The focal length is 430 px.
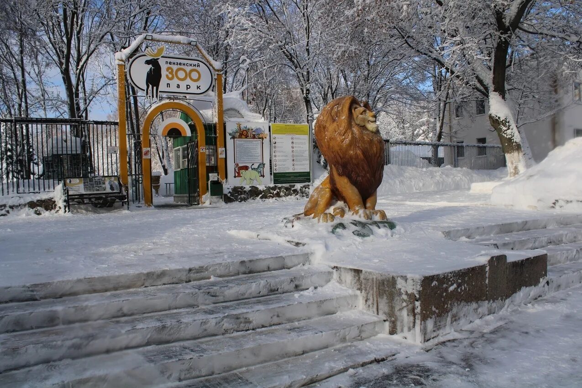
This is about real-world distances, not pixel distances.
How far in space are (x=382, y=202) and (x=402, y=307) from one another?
360 inches

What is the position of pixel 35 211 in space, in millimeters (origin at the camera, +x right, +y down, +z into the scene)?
(-6176, 425, 10398)

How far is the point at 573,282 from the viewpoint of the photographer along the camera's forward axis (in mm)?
5207

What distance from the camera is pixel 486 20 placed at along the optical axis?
44.1 ft

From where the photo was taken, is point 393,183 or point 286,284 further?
point 393,183

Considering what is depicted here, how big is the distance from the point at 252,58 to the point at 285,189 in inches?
365

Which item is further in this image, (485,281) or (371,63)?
(371,63)

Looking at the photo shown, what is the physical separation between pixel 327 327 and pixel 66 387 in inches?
73.4

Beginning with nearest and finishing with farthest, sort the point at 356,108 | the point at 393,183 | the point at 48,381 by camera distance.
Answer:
1. the point at 48,381
2. the point at 356,108
3. the point at 393,183

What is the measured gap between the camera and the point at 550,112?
77.4ft

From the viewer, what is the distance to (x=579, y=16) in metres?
14.4

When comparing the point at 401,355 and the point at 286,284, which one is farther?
the point at 286,284

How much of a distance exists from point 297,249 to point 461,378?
224cm

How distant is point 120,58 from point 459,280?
11.7 m

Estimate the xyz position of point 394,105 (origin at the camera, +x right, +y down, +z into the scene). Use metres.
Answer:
(6.01, -5.18, 25.05)

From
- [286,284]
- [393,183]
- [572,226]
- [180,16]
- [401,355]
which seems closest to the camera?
[401,355]

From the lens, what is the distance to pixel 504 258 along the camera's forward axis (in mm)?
4168

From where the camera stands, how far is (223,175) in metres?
13.7

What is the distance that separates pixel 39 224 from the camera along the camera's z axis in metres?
8.51

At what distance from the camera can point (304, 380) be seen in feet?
9.33

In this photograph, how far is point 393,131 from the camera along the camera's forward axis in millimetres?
43938

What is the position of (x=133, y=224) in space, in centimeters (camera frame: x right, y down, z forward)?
(-297, 57, 812)

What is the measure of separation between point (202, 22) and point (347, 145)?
18.6m
